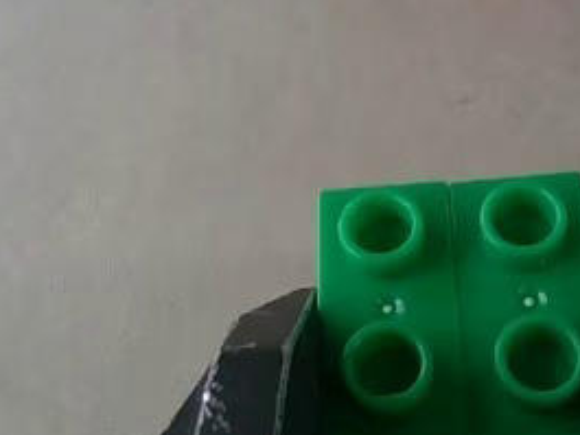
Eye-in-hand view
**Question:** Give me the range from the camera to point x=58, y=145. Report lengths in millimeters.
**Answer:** About 163 mm from the camera.

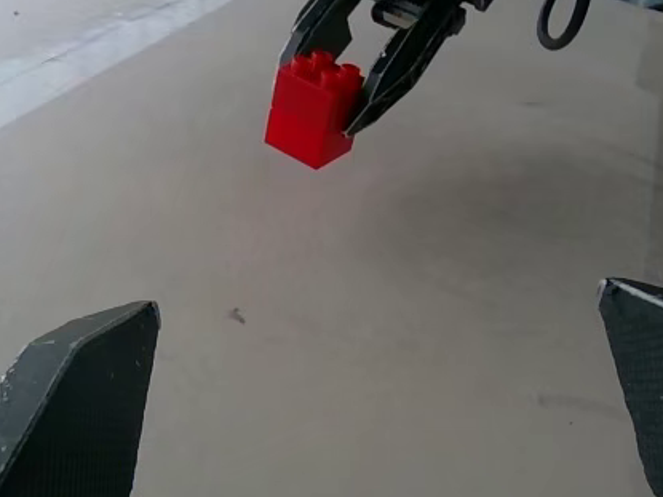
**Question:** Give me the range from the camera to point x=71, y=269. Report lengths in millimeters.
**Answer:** About 258 mm from the camera.

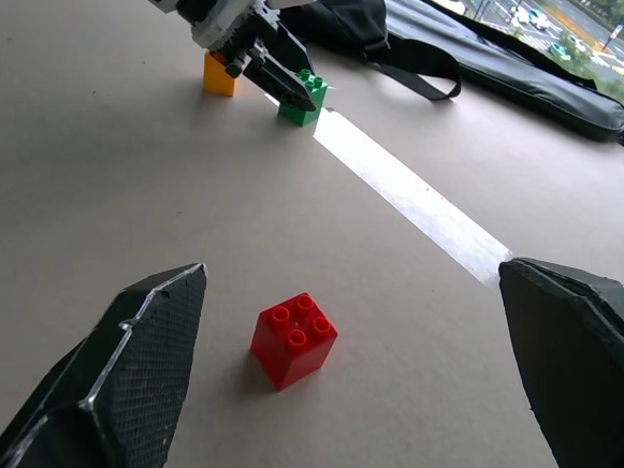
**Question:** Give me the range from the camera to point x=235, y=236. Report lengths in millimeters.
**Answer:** About 281 mm from the camera.

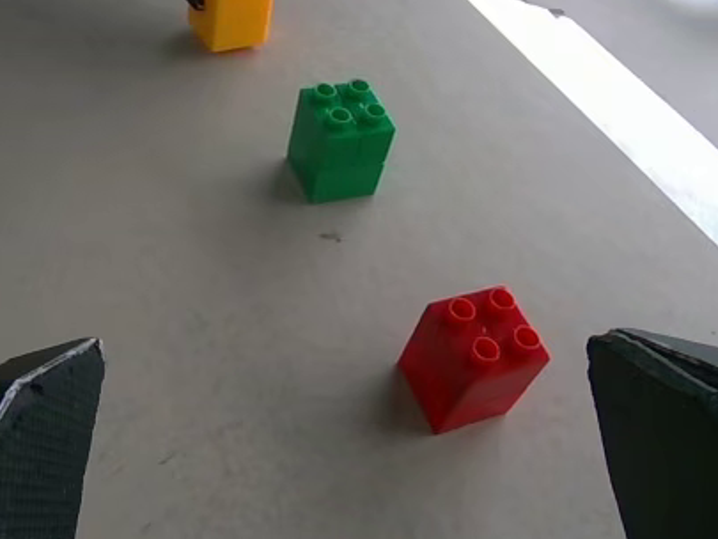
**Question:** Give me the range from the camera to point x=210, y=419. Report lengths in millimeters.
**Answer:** About 213 mm from the camera.

